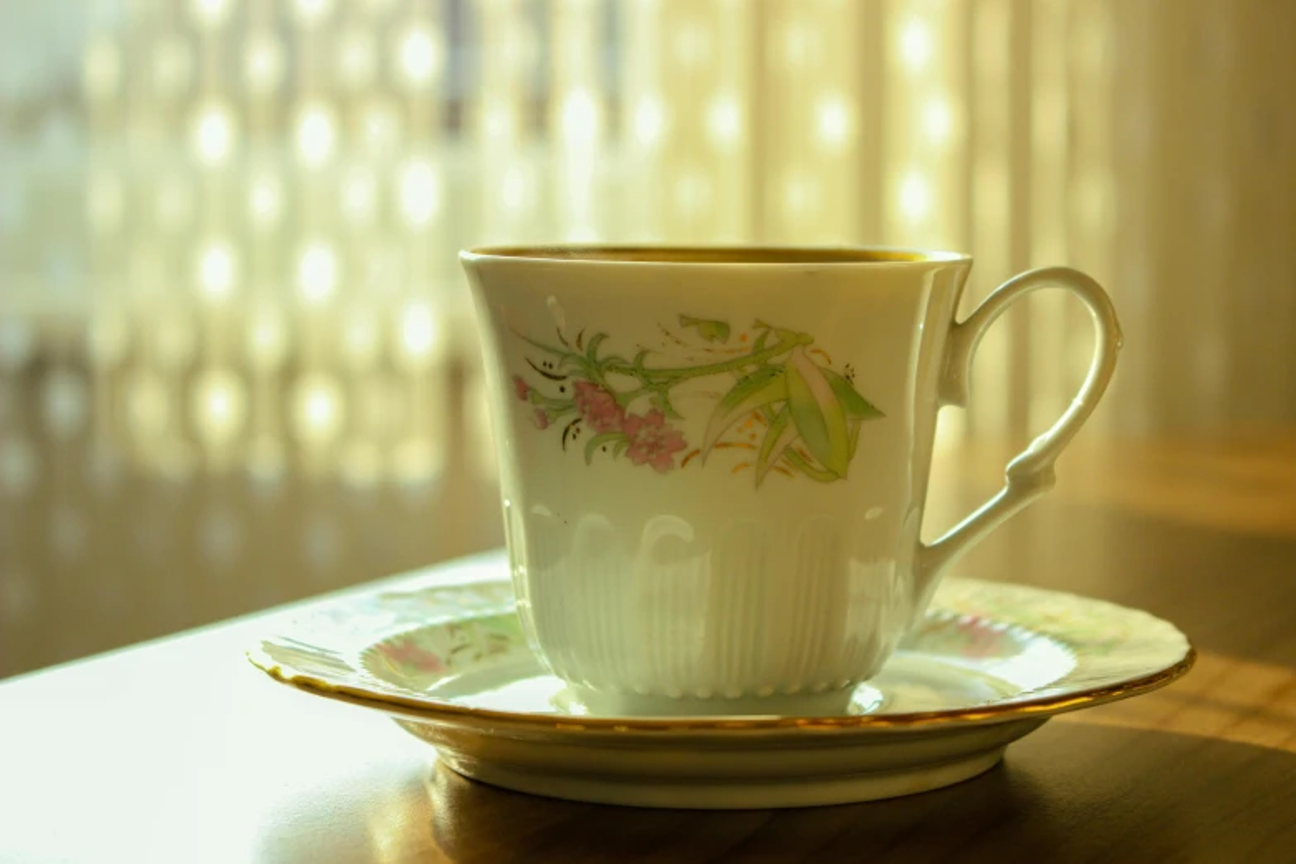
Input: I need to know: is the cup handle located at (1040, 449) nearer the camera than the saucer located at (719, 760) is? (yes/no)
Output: no
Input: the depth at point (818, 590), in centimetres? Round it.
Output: about 39 centimetres
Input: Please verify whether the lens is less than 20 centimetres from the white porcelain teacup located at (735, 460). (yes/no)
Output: no
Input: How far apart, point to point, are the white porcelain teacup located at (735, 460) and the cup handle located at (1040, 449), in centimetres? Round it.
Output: about 6 centimetres
